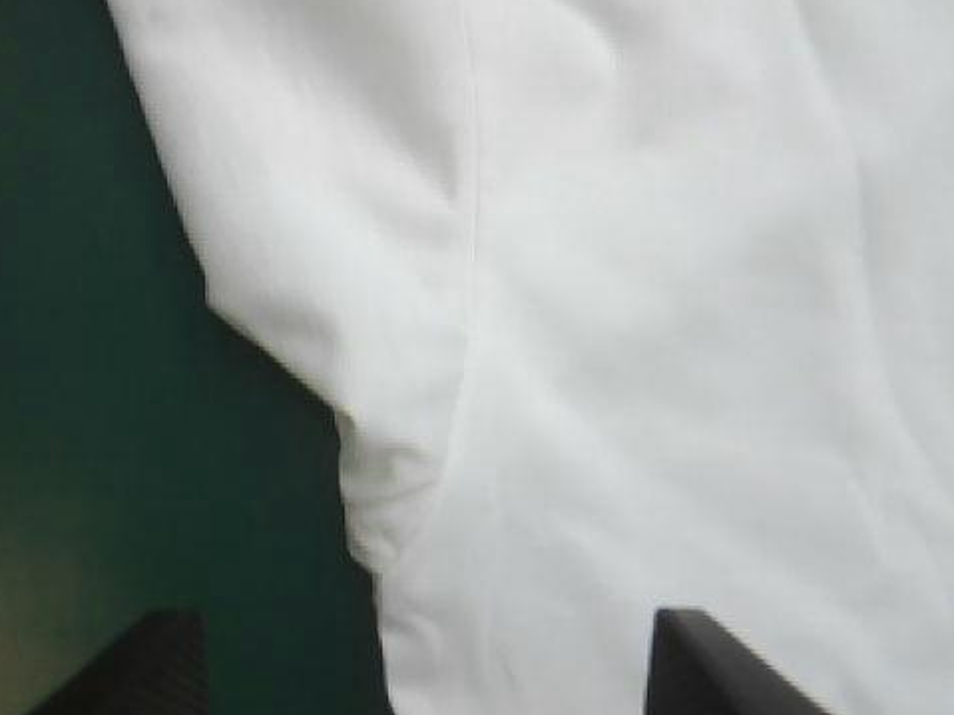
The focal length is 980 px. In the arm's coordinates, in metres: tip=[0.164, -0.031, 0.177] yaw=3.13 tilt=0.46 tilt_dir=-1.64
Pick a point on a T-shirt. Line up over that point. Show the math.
T-shirt: pixel (668, 289)
Going straight down, the gripper lands at: (420, 601)
Gap right in the picture ≈ 0.061 m
Gap up in the picture ≈ 0.071 m
Picture right, in the arm's axes = (cos(yaw), sin(yaw)) = (cos(3.13), sin(3.13)) = (-1.000, 0.012)
Picture up, in the arm's axes = (-sin(yaw), cos(yaw)) = (-0.012, -1.000)
Move = gap right * picture right + gap up * picture up = 0.061 * (-1.000, 0.012) + 0.071 * (-0.012, -1.000) = (-0.062, -0.070) m
Goal = tip + move = (0.164, -0.031) + (-0.062, -0.070) = (0.102, -0.101) m
Distance to move = sqrt((-0.062)^2 + (-0.070)^2) = 0.094 m
Lined up before moving (within 0.02 m)? 0.094 >= 0.02, so no
